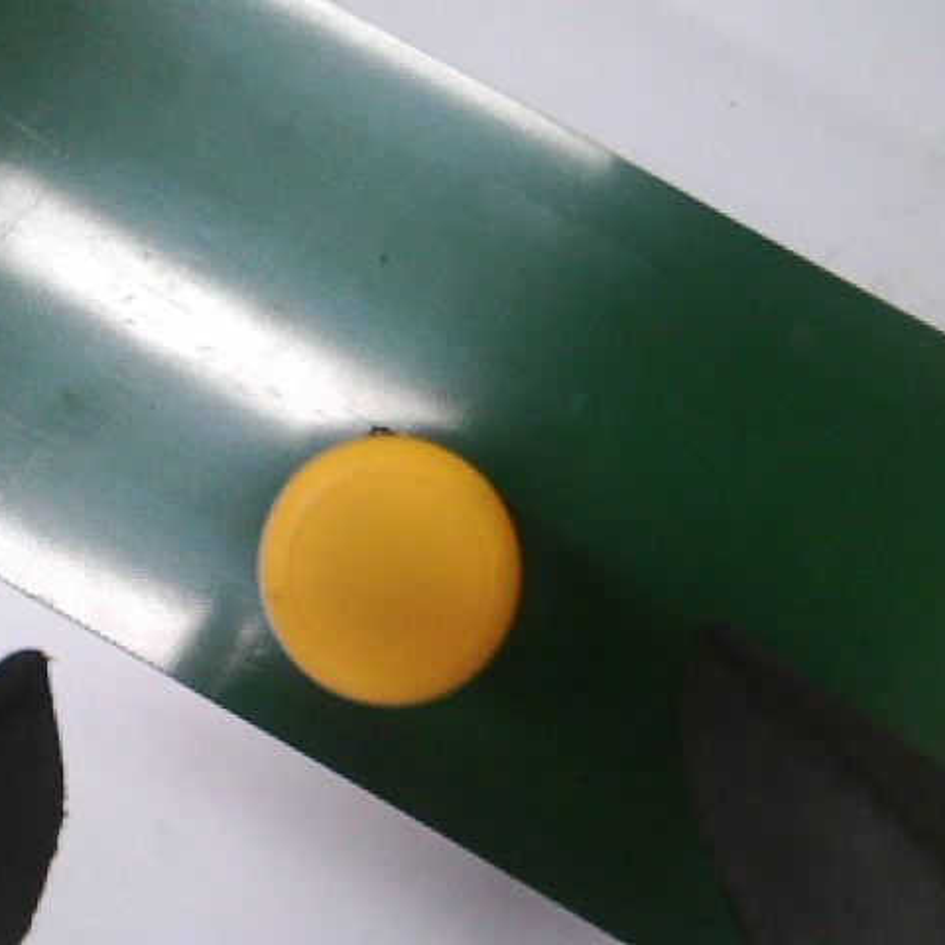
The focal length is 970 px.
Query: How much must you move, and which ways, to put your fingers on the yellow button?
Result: 0.1 cm to the right, 0.3 cm up and 3.7 cm forward
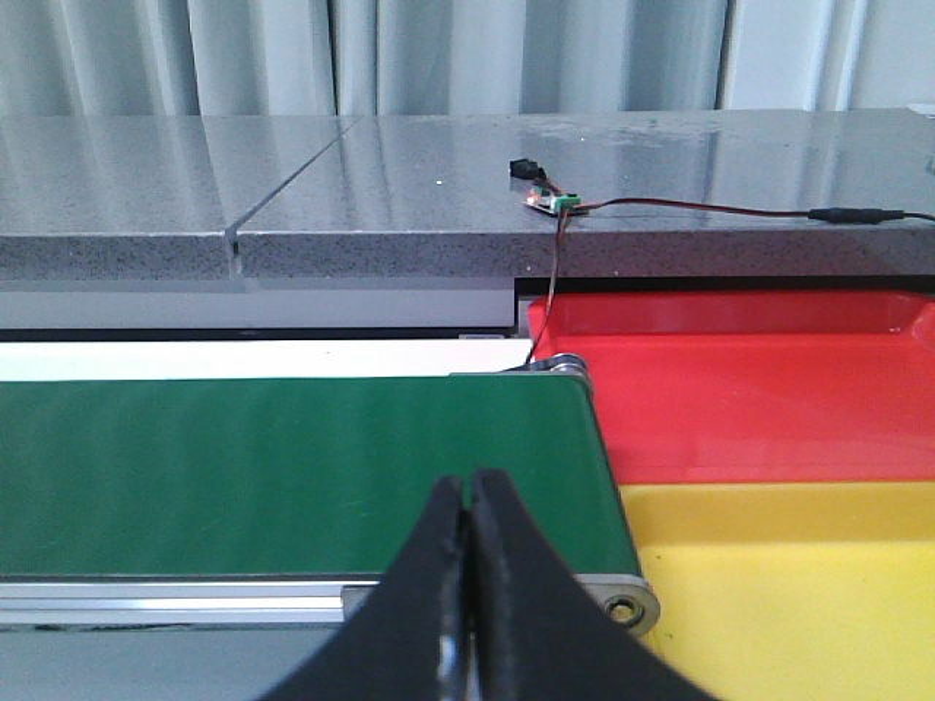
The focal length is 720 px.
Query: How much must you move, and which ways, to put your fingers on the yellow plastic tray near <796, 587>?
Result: 15.4 cm to the right, 16.3 cm down and 18.4 cm forward
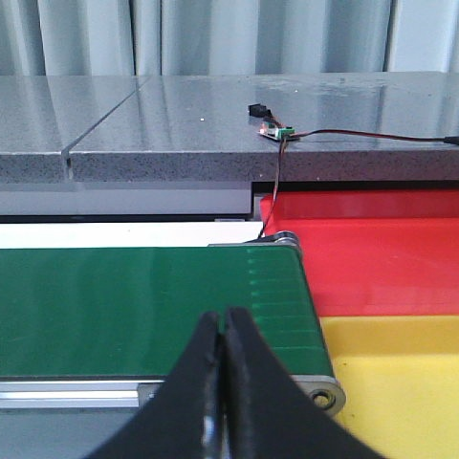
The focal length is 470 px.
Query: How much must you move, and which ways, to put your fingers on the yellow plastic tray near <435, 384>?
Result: 15.3 cm to the right, 16.3 cm down and 18.4 cm forward
